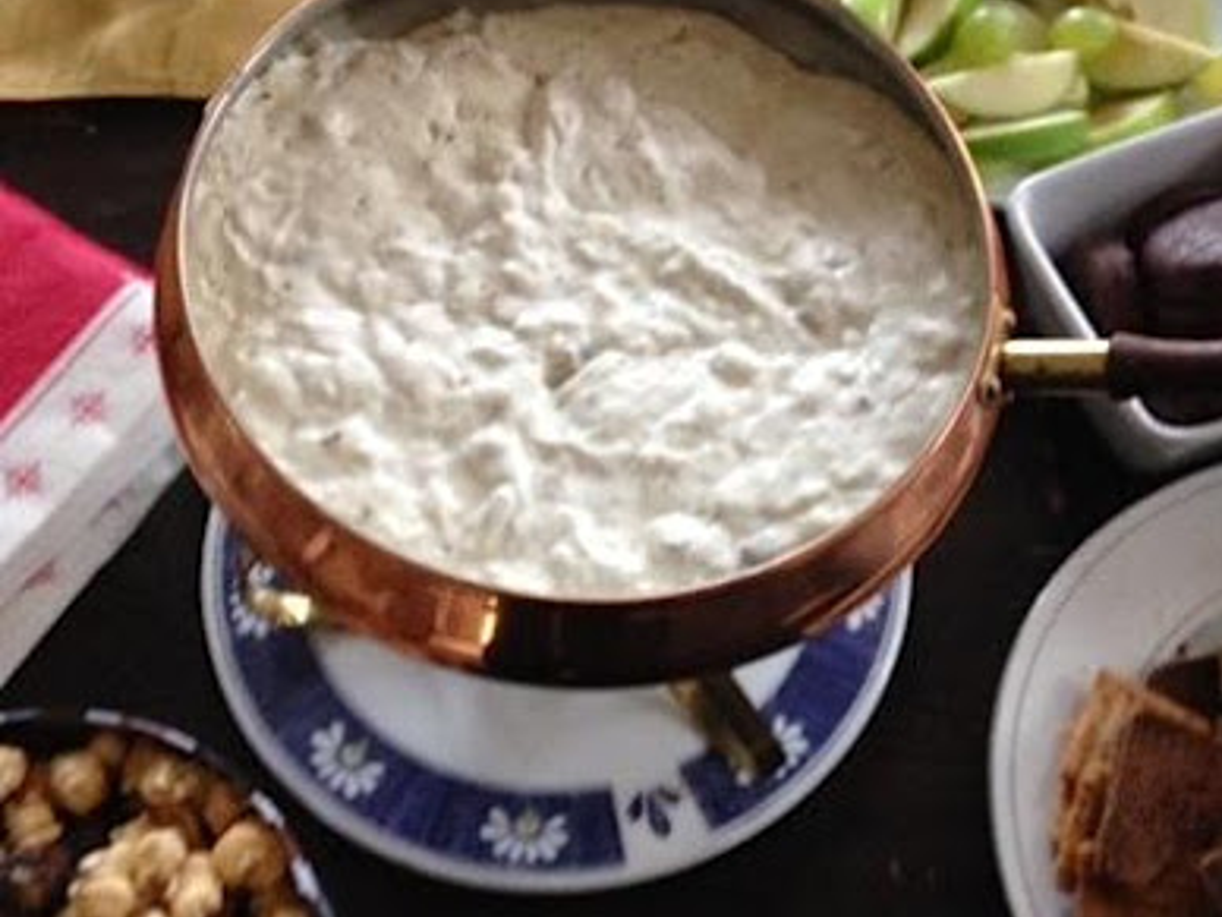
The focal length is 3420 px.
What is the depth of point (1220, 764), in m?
0.969
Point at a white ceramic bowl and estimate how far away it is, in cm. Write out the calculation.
Pixel: (1107, 212)
Edges: (1119, 455), (1204, 115)
Size in the image = sqrt((1204 - 1119)^2 + (455 - 115)^2) = 350 px
Real size: about 11.0 cm
Distance = focal length * real size / size in the image = 3420 * 11.0 / 350 = 107.5 cm
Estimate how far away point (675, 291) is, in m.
0.936
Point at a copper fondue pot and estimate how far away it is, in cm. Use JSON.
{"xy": [867, 537], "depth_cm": 88.1}
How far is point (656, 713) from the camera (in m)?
0.994
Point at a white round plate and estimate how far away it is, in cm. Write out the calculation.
Pixel: (524, 745)
Edges: (240, 726), (833, 764)
Size in the image = sqrt((833 - 240)^2 + (764 - 726)^2) = 594 px
Real size: about 17.1 cm
Distance = focal length * real size / size in the image = 3420 * 17.1 / 594 = 98.5 cm
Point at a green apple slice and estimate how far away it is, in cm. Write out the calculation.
Pixel: (1009, 86)
Edges: (940, 99), (1078, 74)
Size in the image = sqrt((1078 - 940)^2 + (99 - 74)^2) = 140 px
Real size: about 4.5 cm
Distance = focal length * real size / size in the image = 3420 * 4.5 / 140 = 109.9 cm
